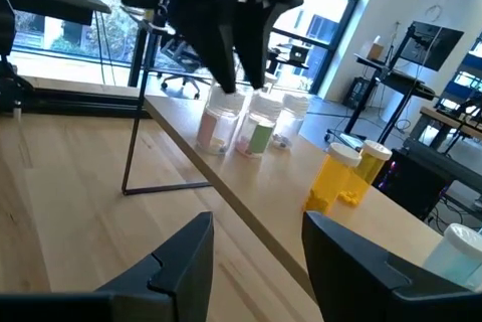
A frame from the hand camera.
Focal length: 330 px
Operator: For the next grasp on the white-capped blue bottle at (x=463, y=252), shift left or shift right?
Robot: right
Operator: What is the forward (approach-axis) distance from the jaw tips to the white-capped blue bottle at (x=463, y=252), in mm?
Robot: about 64 mm
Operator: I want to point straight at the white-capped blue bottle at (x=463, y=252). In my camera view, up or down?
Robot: down
